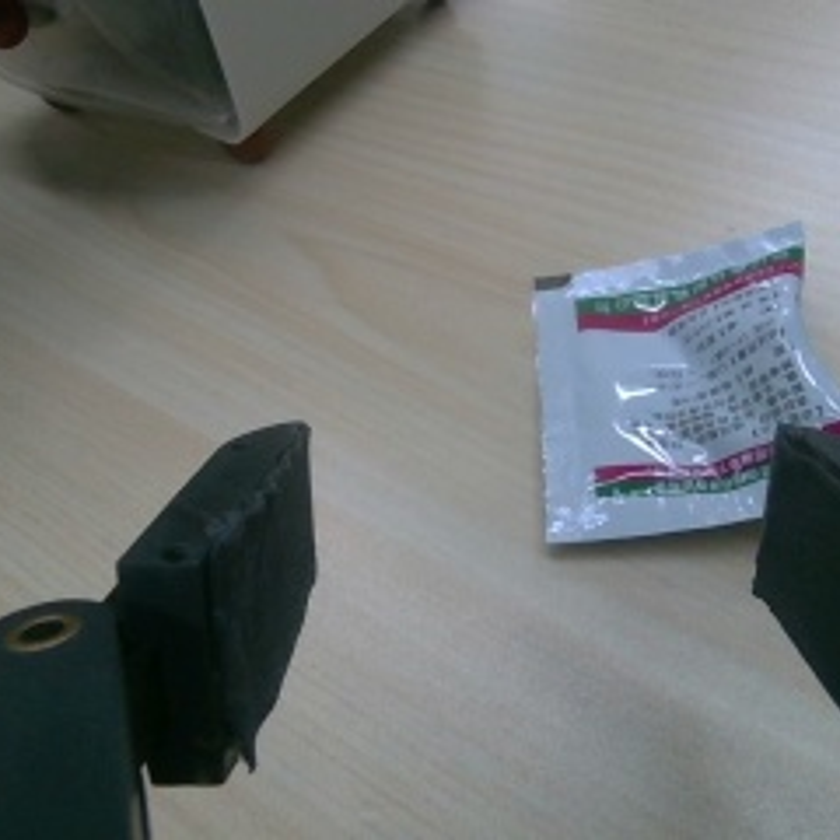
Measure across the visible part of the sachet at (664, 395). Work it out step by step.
Actual size ≈ 6.2 cm
Edge pixels: (540, 422), (820, 362)
Size in the image = √((820 - 540)² + (422 - 362)²) = 286 px
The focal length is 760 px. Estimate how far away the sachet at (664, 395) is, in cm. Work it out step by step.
Depth = focal length · actual size / size in the image = 760 · 6.2 / 286 = 16.5 cm
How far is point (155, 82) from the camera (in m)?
0.223
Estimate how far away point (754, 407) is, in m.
0.164
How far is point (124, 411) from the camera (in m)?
0.194
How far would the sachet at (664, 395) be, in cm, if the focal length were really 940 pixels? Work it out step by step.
Depth = focal length · actual size / size in the image = 940 · 6.2 / 286 = 20.4 cm
